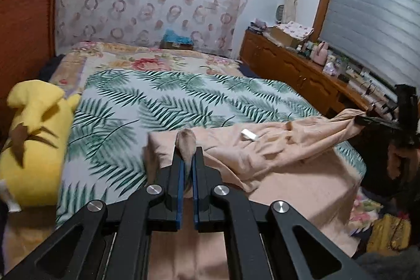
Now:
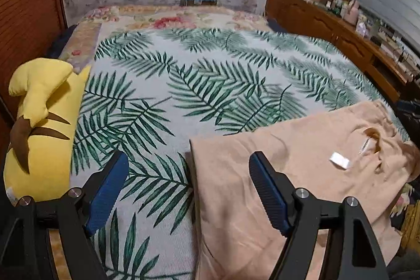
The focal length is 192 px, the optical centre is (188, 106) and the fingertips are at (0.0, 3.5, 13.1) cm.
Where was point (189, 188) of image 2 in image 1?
[145, 175]
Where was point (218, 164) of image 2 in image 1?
[165, 151]
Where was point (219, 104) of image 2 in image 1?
[172, 127]
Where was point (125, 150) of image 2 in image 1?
[104, 149]
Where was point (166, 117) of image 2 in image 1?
[134, 132]
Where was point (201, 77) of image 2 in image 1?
[162, 108]
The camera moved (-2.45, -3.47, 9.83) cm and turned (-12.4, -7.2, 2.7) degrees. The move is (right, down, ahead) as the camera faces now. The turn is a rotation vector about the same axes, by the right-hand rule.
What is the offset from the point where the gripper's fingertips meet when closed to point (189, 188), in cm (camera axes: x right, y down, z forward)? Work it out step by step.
Match in image 1: (145, 175)
Lens distortion: small
Corrected for the turn = (145, 175) rotated by (12.4, 7.2, -2.7) degrees = (173, 131)
Shift in y = 131 - 188 = -57 px
Pixels from centre = 131 - 106 = 25 px
Depth = (focal length * move down - pixels from centre * move ahead) / shift = (192 * (-3.47) - 25 * 9.83) / (-57) = (-666.24 - 245.75) / (-57) = -911.99 / (-57) = 16.0 cm
Right of the camera ≈ 0.1 cm
Down from the camera ≈ 7.3 cm
From the fingertips = (right, down, depth) - fingertips = (0.1, 7.3, 16.0) - (0.0, 3.5, 13.1) = (0.1, 3.8, 2.9) cm
If I closed now, would that point be between the fingertips? no
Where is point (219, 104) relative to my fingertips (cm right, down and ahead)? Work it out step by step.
Match in image 1: (172, 127)
Lens distortion: small
Corrected for the turn = (172, 127) rotated by (12.4, 7.2, -2.7) degrees = (196, 85)
Shift in x = 196 - 219 = -23 px
Pixels from centre = 196 - 188 = 8 px
Depth = (focal length * move right - pixels from centre * move ahead) / shift = (192 * (-2.45) - 8 * 9.83) / (-23) = (-470.4 - 78.64) / (-23) = -549.04 / (-23) = 23.9 cm
Right of the camera = (x - centre x) * depth / focal length = (219 - 188) * 23.9 / 192 = 3.9 cm
Down from the camera = (y - centre y) * depth / focal length = (104 - 106) * 23.9 / 192 = -0.2 cm
From the fingertips = (right, down, depth) - fingertips = (3.9, -0.2, 23.9) - (0.0, 3.5, 13.1) = (3.9, -3.7, 10.8) cm
If I closed now, would that point be between the fingertips? no
